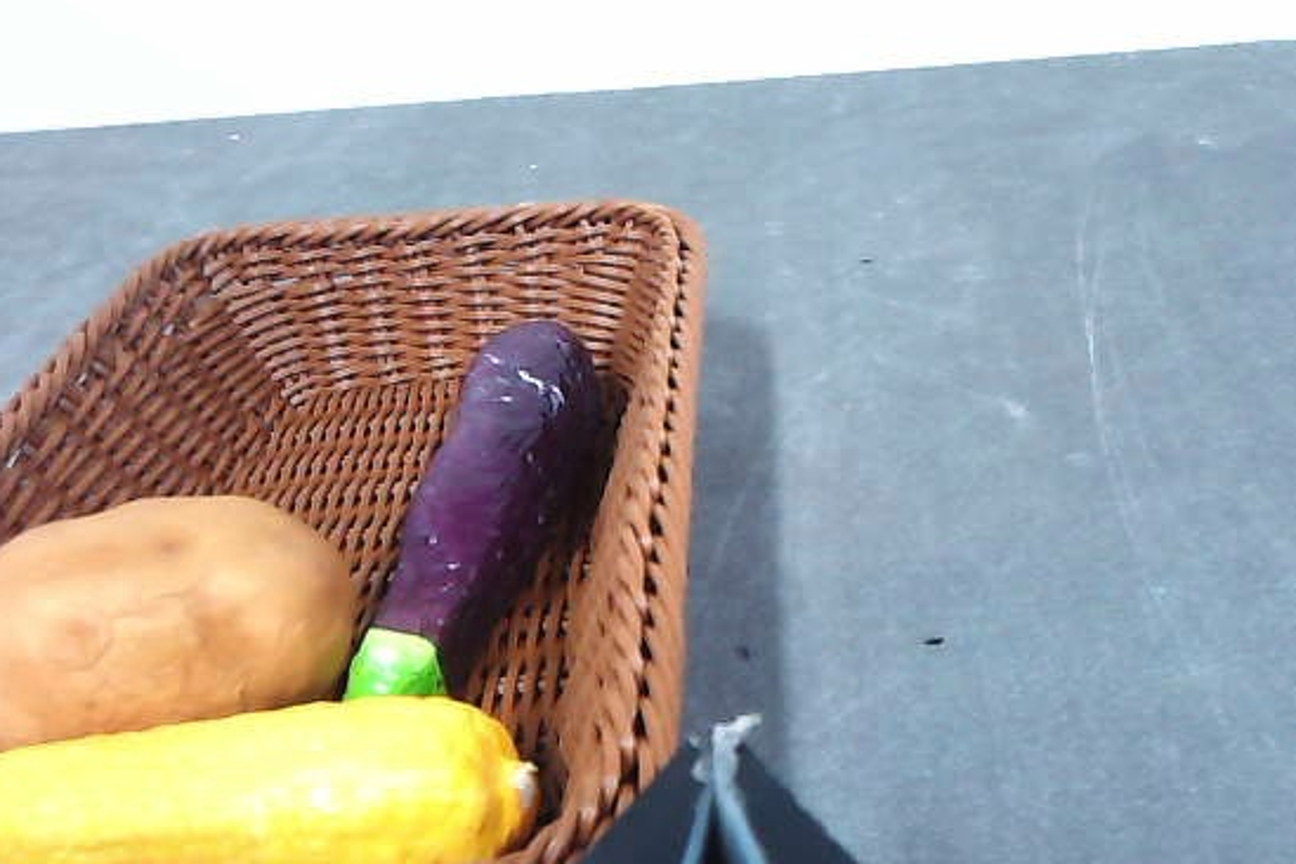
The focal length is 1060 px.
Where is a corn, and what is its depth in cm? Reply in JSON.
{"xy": [381, 784], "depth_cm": 20.0}
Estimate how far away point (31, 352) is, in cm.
45.7
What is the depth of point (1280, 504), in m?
0.322
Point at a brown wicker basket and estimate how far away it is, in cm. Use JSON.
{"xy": [279, 362], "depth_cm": 38.9}
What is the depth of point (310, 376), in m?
0.393
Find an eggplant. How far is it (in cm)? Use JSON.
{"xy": [506, 473], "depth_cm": 28.4}
